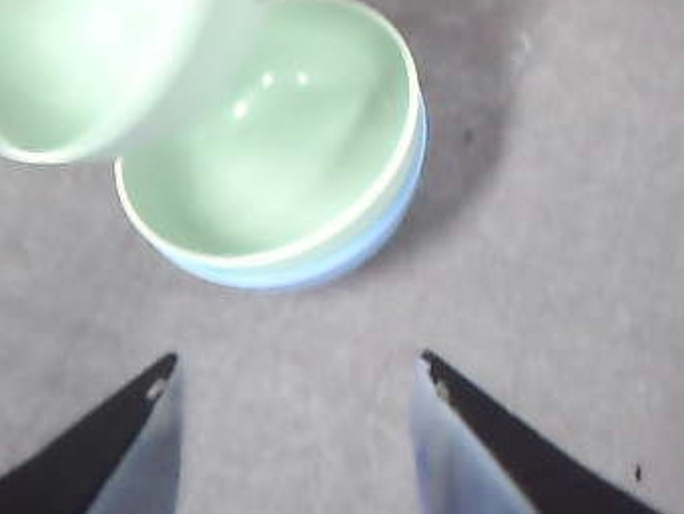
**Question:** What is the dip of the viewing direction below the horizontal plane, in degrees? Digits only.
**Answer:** 65

